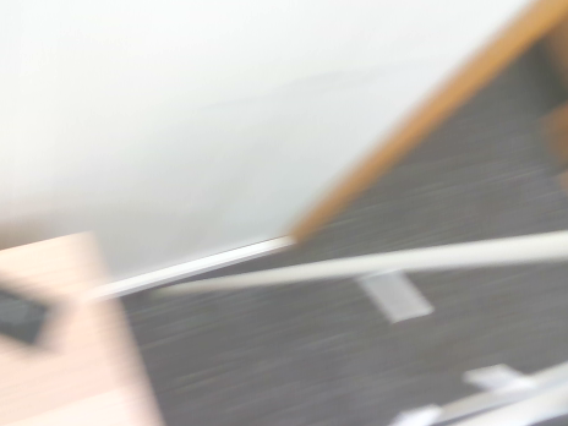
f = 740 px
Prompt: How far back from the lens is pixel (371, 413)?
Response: Approx. 1.63 metres.

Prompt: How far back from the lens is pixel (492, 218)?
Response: Approx. 1.95 metres.

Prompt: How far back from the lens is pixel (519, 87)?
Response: Approx. 2.13 metres.

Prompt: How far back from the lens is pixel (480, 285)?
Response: Approx. 1.82 metres.

